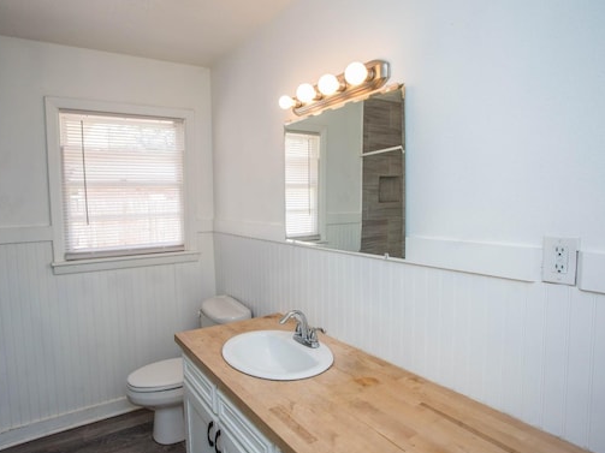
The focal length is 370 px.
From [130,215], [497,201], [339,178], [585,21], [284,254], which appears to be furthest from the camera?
[130,215]

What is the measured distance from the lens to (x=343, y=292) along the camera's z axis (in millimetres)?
1673

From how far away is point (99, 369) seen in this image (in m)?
2.43

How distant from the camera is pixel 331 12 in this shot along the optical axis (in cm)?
166

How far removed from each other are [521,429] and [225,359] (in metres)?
0.99

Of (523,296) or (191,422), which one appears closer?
(523,296)

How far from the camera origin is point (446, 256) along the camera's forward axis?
1.26 m

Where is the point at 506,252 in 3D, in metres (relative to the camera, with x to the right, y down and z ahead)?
(0.58, 0.08, 1.12)

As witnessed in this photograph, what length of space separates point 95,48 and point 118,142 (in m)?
0.60

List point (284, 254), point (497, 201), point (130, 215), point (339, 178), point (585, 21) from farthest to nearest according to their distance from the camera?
point (130, 215), point (284, 254), point (339, 178), point (497, 201), point (585, 21)

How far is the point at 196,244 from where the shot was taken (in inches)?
110

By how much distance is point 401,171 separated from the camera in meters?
1.39

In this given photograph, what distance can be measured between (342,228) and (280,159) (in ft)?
2.00

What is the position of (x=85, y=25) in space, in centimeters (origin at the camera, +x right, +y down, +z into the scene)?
(-121, -113, 200)

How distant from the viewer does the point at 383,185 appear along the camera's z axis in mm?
1460

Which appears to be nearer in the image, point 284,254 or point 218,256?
point 284,254

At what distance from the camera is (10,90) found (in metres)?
2.09

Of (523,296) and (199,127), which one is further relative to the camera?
(199,127)

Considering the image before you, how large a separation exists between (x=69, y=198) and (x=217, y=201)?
99 cm

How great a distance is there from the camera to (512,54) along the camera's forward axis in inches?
43.1

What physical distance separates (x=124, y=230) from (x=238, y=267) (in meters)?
0.85

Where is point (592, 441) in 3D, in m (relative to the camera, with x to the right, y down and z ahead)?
(0.72, 0.54, 1.00)

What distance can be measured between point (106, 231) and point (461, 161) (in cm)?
223
